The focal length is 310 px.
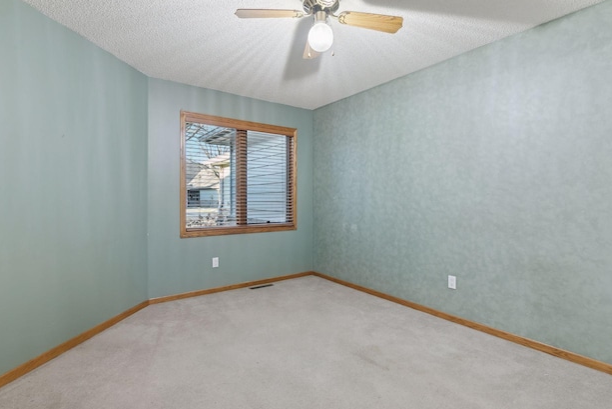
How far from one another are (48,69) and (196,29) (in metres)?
1.09

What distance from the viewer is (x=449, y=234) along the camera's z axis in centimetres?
297

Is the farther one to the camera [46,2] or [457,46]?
[457,46]

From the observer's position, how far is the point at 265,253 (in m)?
4.22

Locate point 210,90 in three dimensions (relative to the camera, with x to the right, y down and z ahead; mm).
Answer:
(-1152, -1368, 3732)

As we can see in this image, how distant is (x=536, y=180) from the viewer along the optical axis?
2399mm

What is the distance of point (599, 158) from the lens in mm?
2114

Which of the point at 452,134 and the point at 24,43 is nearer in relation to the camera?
the point at 24,43

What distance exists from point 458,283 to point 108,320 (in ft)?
10.5

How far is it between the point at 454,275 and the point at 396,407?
5.17 ft

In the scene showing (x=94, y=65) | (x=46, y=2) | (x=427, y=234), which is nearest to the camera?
(x=46, y=2)

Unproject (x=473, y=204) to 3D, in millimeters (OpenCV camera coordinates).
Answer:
(1487, 0, 2786)

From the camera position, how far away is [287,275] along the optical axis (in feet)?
14.5

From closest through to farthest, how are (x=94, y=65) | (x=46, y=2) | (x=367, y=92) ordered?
(x=46, y=2), (x=94, y=65), (x=367, y=92)

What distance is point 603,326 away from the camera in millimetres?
2103

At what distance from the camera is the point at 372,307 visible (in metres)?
3.30

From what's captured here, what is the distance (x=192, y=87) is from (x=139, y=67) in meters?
0.61

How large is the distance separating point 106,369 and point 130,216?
1496 millimetres

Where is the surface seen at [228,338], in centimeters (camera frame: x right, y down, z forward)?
(-64, 109, 253)

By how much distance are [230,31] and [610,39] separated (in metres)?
2.61

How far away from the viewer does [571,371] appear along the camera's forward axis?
6.86 feet

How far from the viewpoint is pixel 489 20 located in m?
2.30
